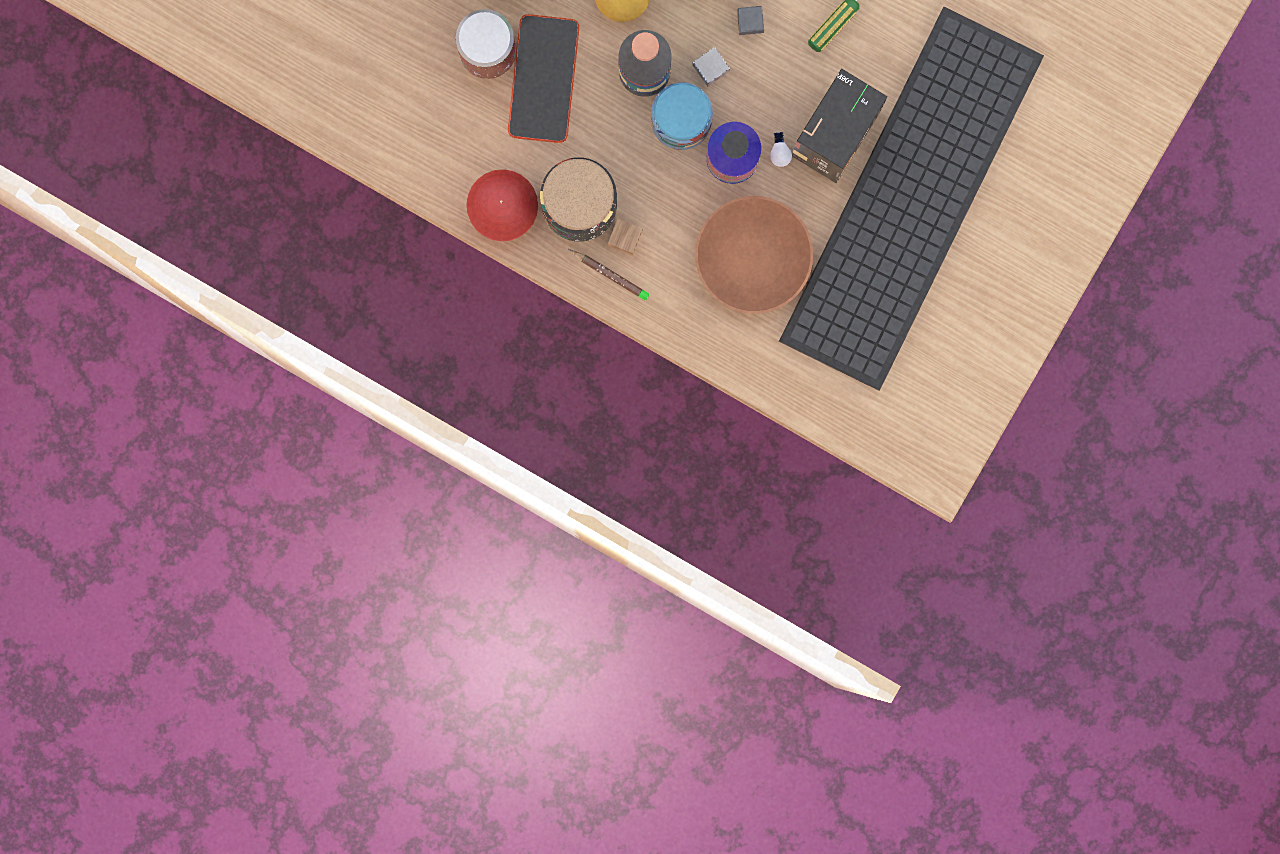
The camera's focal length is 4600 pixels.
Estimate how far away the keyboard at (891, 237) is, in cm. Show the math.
Real size ≈ 43.2 cm
Endpoints: (829, 365), (993, 31)
Size in the image = √((993 − 829)² + (365 − 31)²) = 372 px
Depth = focal length × real size / size in the image = 4600 × 43.2 / 372 = 534.2 cm
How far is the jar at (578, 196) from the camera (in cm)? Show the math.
Real size ≈ 9.6 cm
Endpoints: (578, 157), (578, 241)
Size in the image = 241 − 157 = 84 px
Depth = focal length × real size / size in the image = 4600 × 9.6 / 84 = 525.7 cm
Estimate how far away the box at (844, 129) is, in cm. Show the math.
Real size ≈ 6.3 cm
Endpoints: (815, 111), (862, 140)
Size in the image = √((862 − 815)² + (140 − 111)²) = 55 px
Depth = focal length × real size / size in the image = 4600 × 6.3 / 55 = 526.9 cm
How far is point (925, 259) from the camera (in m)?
5.33
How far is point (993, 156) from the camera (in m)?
5.33
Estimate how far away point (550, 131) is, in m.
5.34
